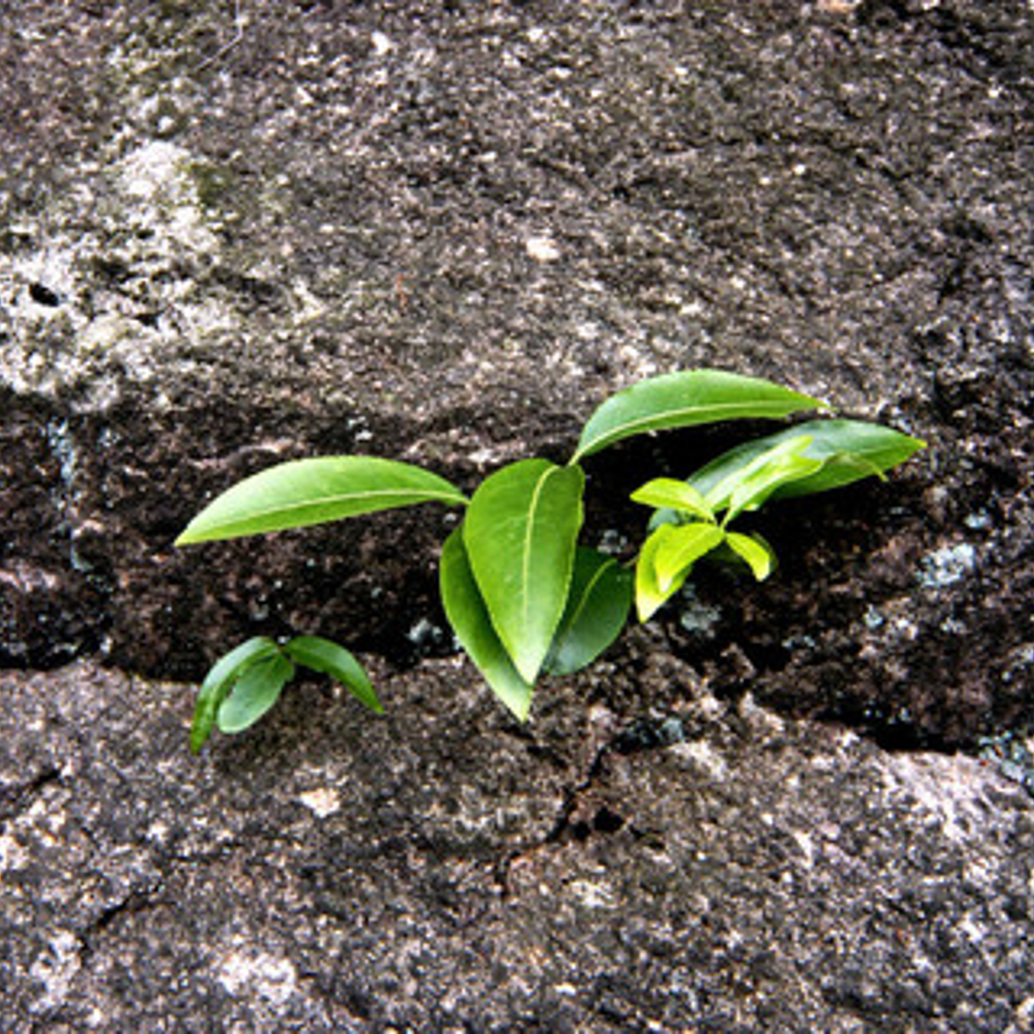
Say whether the broad green leaf located at (315,495) is located less than 10 centimeters from the camera that shot this. (Y/N)
N
Tell me the distance between the camera and the spot at pixel (428,389). (in centimetres) Just the number.
35
The spot at pixel (479,166) closer than 20 centimeters to the lens? (Y/N)
N
does the camera sit more than 20 centimeters from the spot at pixel (198,285)
(Y/N)
Y
So how far away from us is the spot at pixel (470,124) in this picture? (in centimetres) Just the number.
38
